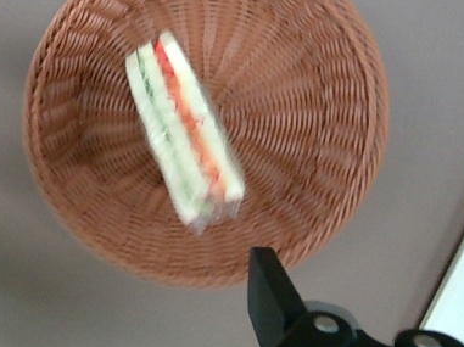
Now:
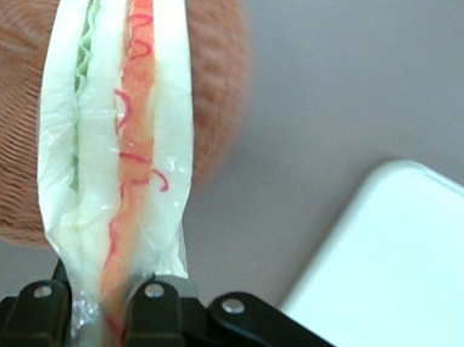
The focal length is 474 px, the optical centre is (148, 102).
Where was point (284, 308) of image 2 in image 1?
[433, 296]
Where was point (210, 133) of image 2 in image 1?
[358, 160]
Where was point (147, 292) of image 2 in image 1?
on the gripper
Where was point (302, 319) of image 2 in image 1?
[452, 303]
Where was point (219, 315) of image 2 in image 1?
on the gripper
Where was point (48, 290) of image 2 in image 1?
on the gripper
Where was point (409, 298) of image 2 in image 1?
out of view
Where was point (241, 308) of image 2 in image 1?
on the gripper
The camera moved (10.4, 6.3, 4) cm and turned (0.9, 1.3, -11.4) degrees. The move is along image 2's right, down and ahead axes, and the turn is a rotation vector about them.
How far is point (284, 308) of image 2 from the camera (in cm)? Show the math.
In image 1: (433, 296)
Lens distortion: small
Without the rotation = (433, 296) rotated by (-0.9, -1.3, 11.4) degrees = (376, 354)
Disparity in x = 376 − 284 = 92 px
Pixels from centre = 376 − 148 = 228 px
Depth = (focal length × move right − pixels from centre × move ahead) ÷ disparity = (474 × 10.4 − 228 × 4) ÷ 92 = (4929.6 − 912) ÷ 92 = 4017.6 ÷ 92 = 43.7 cm
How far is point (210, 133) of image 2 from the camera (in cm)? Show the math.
In image 1: (358, 160)
Lens distortion: small
Without the rotation = (358, 160) rotated by (-0.9, -1.3, 11.4) degrees = (330, 206)
Disparity in x = 330 − 210 = 120 px
Pixels from centre = 330 − 148 = 182 px
Depth = (focal length × move right − pixels from centre × move ahead) ÷ disparity = (474 × 10.4 − 182 × 4) ÷ 120 = (4929.6 − 728) ÷ 120 = 4201.6 ÷ 120 = 35.0 cm
